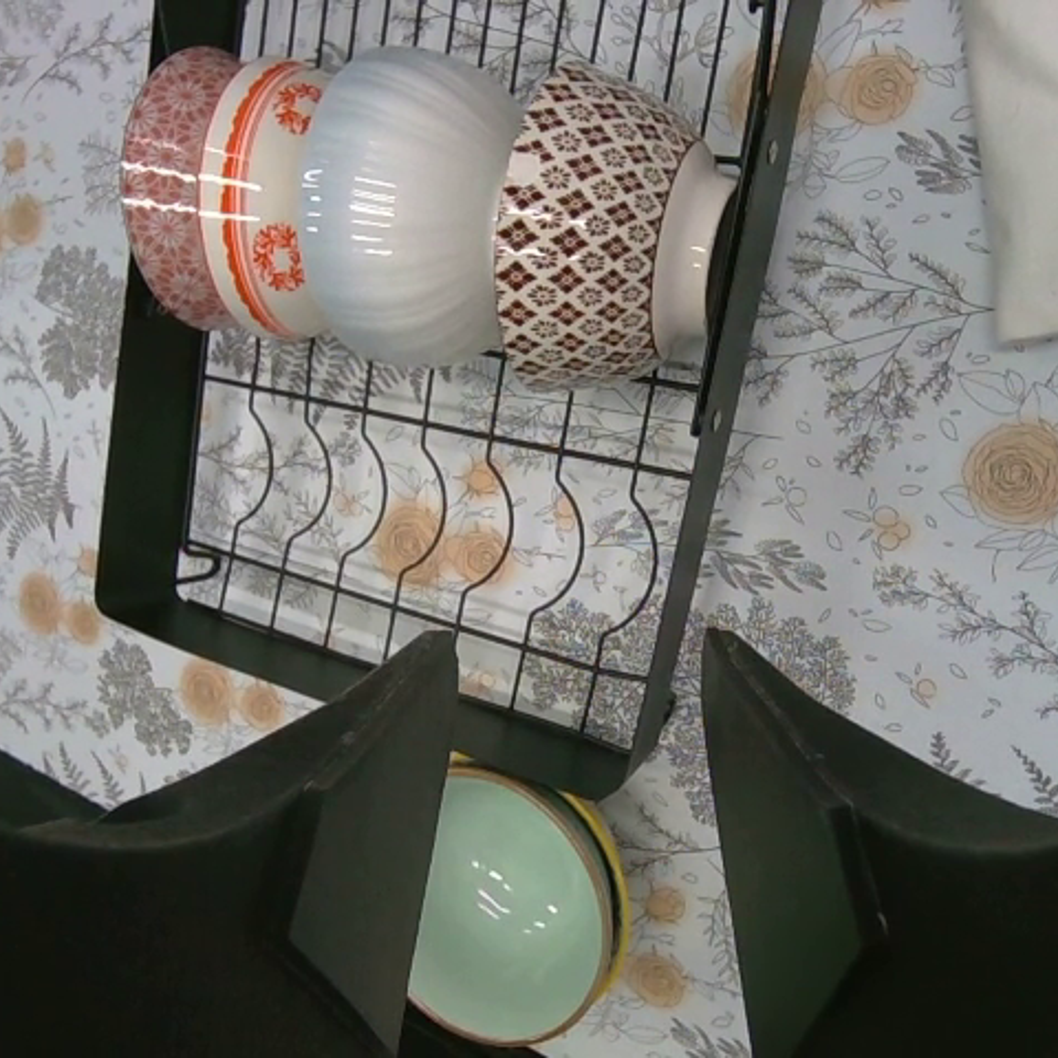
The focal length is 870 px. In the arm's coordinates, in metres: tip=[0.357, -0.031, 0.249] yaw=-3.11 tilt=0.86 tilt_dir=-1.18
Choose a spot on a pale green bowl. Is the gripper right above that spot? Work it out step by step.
Pale green bowl: at (512, 953)
Going straight down, the gripper lands at: (793, 544)
Gap right in the image ≈ -0.113 m
Gap up in the image ≈ -0.185 m
Image right, in the arm's axes = (cos(yaw), sin(yaw)) = (cos(-3.11), sin(-3.11)) = (-1.000, -0.032)
Image up, in the arm's axes = (-sin(yaw), cos(yaw)) = (0.032, -1.000)
Move = gap right * image right + gap up * image up = -0.113 * (-1.000, -0.032) + (-0.185) * (0.032, -1.000) = (0.107, 0.189) m
Target = tip + move = (0.357, -0.031) + (0.107, 0.189) = (0.464, 0.158) m
Distance to move = sqrt(0.107^2 + 0.189^2) = 0.217 m
Lined up (within 0.02 m)? 0.217 >= 0.02, so no
